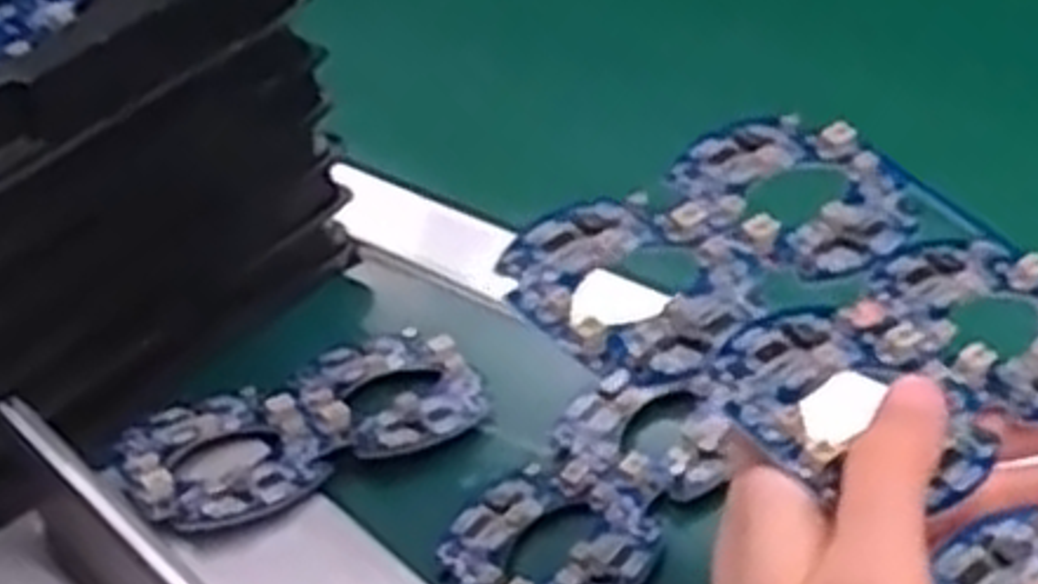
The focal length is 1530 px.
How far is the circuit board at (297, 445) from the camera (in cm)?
52.8
